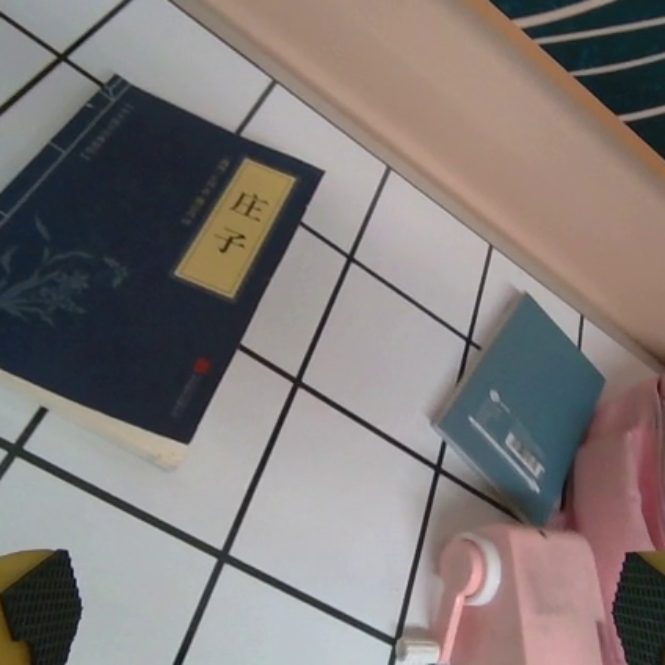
Input: After a quarter turn counterclockwise, is the teal notebook above or below the blue book?
Output: above
Input: With a horizontal ruler's zero at the left edge of the photo, which has the smaller reading, the blue book or the teal notebook?
Output: the blue book
